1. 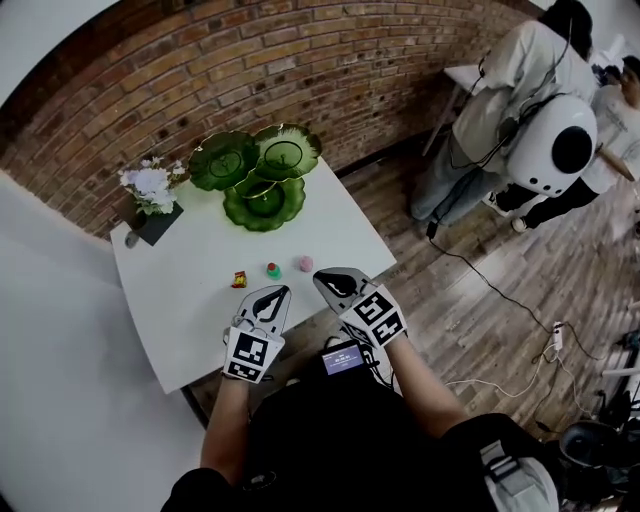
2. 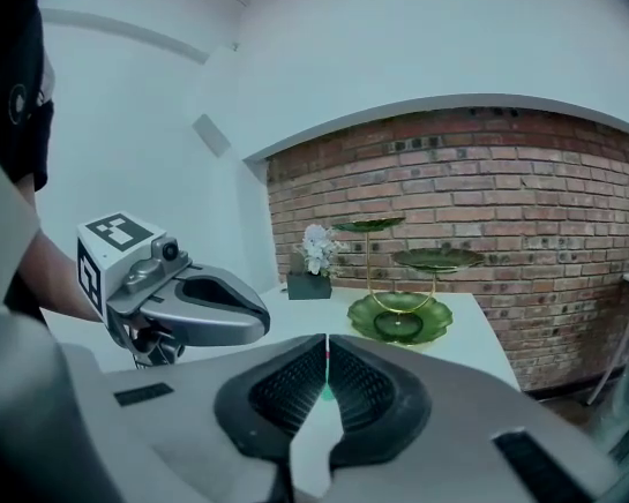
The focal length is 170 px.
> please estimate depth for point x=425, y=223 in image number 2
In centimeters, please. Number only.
59.5
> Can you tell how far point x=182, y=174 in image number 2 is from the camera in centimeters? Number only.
70.4
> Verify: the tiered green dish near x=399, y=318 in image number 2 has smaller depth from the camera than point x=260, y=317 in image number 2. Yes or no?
No.
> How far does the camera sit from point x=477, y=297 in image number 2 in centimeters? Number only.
52.1
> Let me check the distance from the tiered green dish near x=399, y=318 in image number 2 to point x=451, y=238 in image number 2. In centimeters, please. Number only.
40.6
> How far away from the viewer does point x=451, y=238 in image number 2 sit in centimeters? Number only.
54.9
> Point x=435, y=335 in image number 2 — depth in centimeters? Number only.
28.2
